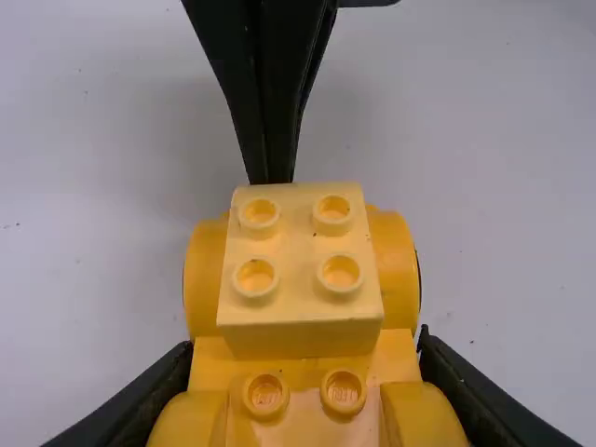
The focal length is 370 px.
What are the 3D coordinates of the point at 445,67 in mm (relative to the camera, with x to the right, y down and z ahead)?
(77, -88, 200)

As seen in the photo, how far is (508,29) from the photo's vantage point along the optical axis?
0.748ft

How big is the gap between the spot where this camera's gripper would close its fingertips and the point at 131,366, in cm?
5.0

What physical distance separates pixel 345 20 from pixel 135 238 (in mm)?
199

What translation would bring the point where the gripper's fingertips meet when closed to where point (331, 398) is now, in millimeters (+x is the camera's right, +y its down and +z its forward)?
(5, 0, -23)

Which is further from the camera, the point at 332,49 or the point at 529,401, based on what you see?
the point at 332,49

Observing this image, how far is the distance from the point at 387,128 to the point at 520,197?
6.3cm

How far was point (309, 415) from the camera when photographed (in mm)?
70

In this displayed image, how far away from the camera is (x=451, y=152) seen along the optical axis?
15.6 centimetres

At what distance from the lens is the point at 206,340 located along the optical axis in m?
0.082

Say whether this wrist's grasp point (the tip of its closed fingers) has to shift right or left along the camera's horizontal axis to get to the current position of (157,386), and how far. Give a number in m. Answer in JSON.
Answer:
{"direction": "left", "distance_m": 0.029}

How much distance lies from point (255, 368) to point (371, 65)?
0.180 m

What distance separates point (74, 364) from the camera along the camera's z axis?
10.2cm

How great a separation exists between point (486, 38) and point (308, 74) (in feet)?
0.524

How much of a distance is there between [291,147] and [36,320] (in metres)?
0.094

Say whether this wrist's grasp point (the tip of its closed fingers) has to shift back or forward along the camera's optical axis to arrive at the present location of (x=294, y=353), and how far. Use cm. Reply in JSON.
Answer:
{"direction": "back", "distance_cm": 2.0}

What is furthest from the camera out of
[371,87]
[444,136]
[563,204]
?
[371,87]

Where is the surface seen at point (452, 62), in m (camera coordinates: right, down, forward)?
(0.082, -0.093, 0.203)

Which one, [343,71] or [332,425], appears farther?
[343,71]

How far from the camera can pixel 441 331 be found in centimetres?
10.7

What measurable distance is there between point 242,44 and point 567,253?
0.123 meters

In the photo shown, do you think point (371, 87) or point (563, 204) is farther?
point (371, 87)

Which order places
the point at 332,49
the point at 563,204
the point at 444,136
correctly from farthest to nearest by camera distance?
the point at 332,49, the point at 444,136, the point at 563,204

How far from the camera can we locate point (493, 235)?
12.9 centimetres

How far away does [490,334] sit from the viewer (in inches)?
4.18

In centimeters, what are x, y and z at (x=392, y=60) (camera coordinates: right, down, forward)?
(4.9, -9.4, 20.4)

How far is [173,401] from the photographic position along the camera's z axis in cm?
6.4
